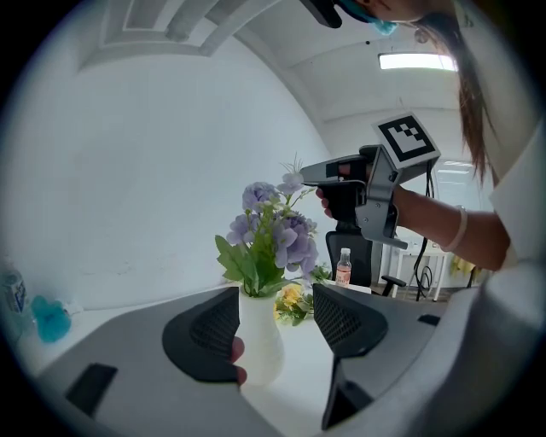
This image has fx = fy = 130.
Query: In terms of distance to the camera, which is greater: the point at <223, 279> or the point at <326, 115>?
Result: the point at <326, 115>
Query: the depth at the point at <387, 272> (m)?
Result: 2.17m
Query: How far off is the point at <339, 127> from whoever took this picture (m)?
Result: 2.25m
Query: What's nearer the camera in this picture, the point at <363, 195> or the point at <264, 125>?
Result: the point at <363, 195>
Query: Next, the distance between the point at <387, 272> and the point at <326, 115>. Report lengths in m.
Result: 3.63m
